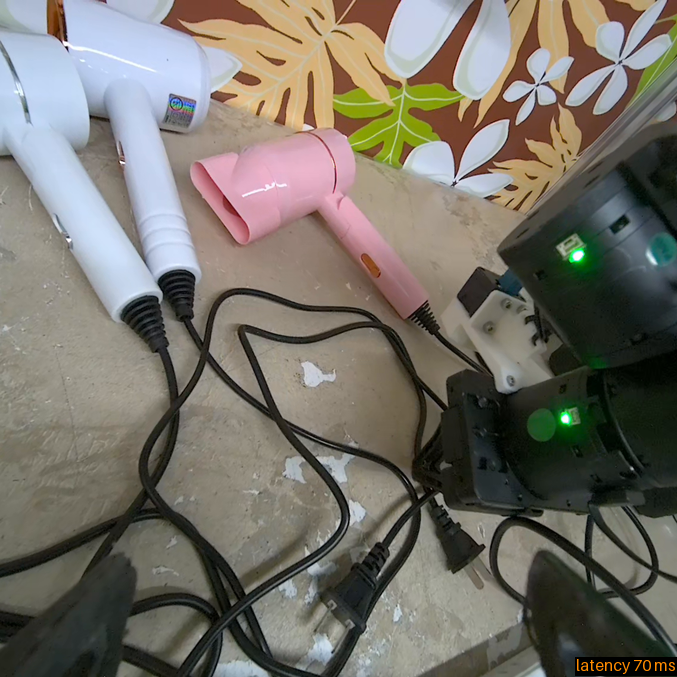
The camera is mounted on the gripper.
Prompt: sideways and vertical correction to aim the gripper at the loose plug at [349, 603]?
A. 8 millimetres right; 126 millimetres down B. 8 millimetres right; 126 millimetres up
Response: A

